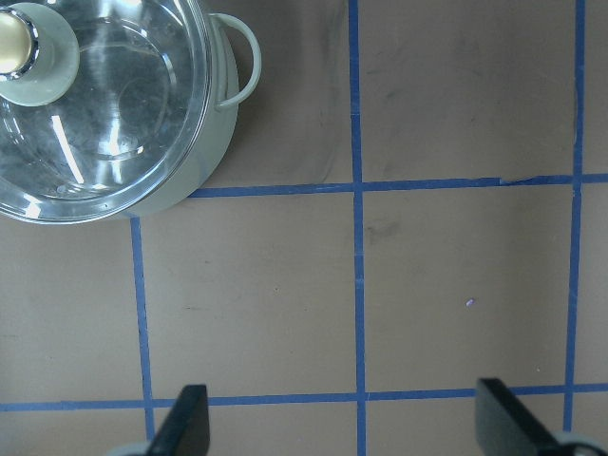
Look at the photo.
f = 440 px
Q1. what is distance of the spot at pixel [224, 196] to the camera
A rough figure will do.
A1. 19 in

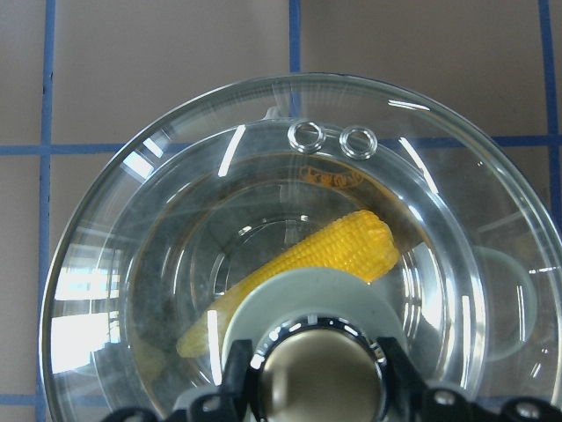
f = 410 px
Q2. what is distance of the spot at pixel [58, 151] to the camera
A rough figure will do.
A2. 16 in

